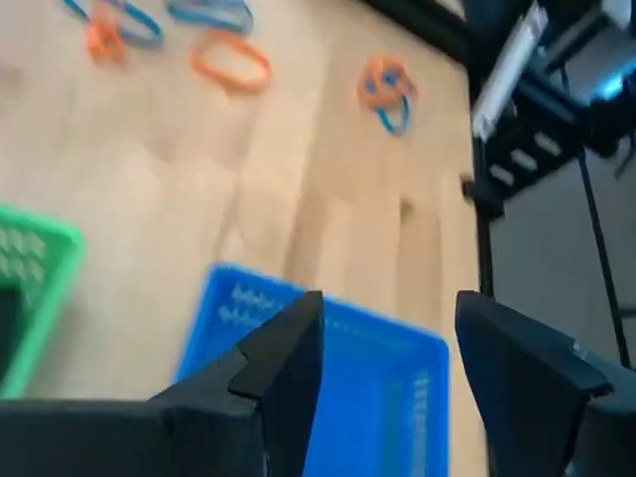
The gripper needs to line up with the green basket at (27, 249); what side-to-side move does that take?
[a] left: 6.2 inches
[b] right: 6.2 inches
a
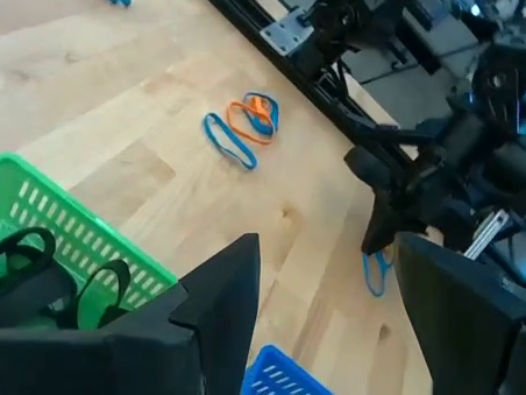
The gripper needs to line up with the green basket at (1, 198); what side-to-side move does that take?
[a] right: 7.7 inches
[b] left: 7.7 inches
b
